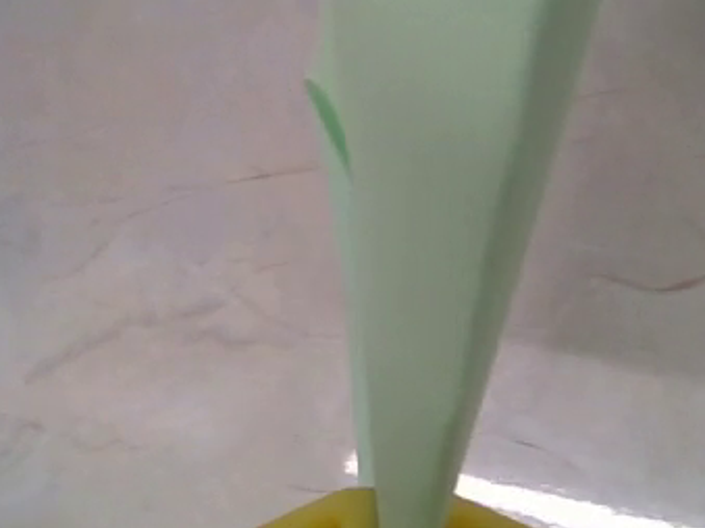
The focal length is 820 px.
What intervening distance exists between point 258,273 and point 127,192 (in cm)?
6.0

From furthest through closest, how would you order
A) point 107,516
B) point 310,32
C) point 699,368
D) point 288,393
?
point 107,516
point 288,393
point 310,32
point 699,368

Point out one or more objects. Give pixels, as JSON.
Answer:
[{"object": "paper", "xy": [454, 100]}]

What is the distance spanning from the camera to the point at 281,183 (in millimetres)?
250

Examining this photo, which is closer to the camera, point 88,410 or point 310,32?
point 310,32

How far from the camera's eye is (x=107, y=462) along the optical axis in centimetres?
30.7

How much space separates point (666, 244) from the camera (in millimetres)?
195

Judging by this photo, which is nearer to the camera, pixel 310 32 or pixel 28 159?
pixel 310 32

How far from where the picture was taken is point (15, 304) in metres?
0.32

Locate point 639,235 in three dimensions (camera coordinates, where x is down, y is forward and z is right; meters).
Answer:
(-0.007, 0.198, 0.071)

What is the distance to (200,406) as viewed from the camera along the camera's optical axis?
27.9 centimetres

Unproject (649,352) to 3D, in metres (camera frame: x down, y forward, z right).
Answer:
(0.022, 0.201, 0.074)

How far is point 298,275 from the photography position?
251mm

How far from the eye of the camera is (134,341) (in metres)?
0.29

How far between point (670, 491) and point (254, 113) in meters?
0.16

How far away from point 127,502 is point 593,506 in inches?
6.76

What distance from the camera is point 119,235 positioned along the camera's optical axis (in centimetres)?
28.8

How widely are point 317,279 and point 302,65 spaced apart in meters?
0.06
